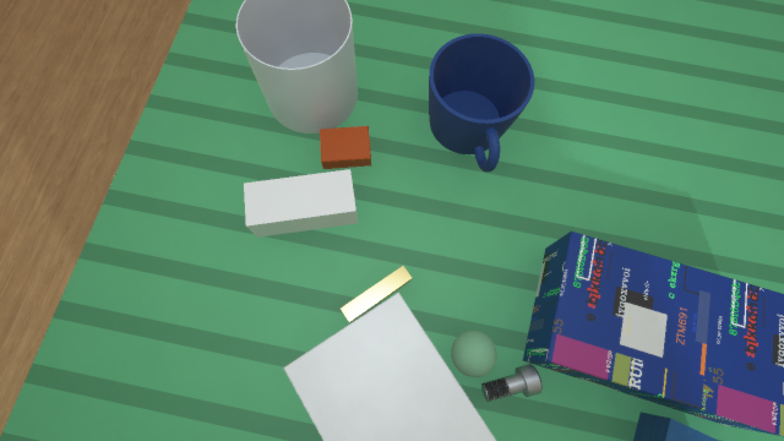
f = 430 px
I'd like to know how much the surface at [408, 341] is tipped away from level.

0 degrees.

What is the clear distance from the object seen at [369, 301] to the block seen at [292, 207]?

6 centimetres.

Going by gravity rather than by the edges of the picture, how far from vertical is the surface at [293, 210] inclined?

90 degrees.

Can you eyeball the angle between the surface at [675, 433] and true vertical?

90 degrees.

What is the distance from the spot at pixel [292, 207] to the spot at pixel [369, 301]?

11 centimetres.

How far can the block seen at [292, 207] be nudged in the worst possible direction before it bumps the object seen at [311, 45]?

6 centimetres.

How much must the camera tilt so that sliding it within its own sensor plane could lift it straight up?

72 degrees.

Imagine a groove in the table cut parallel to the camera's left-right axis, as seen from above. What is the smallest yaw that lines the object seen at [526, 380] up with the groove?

14 degrees.

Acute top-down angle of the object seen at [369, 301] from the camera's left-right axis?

35 degrees.

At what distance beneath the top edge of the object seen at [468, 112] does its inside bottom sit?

7 centimetres.

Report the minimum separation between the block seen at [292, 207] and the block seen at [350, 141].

2 centimetres.

